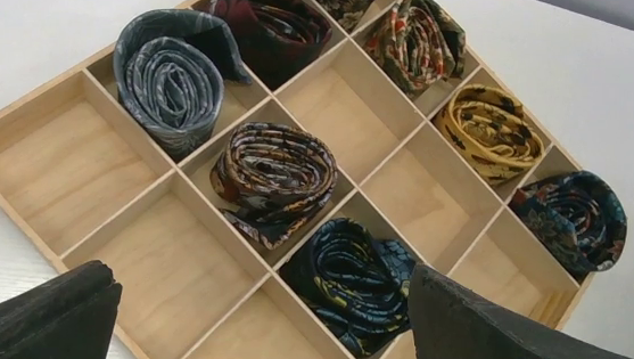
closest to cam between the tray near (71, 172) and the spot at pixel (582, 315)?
The nearer one is the tray near (71, 172).
